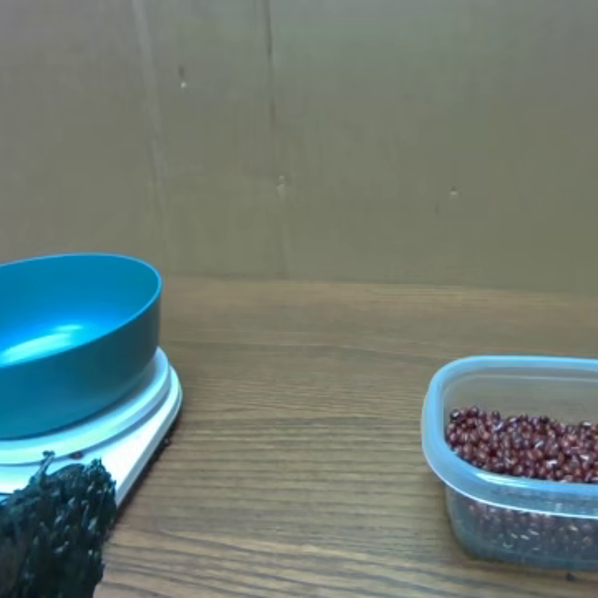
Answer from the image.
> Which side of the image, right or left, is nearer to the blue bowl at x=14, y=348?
left
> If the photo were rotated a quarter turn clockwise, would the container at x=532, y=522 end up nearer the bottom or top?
bottom
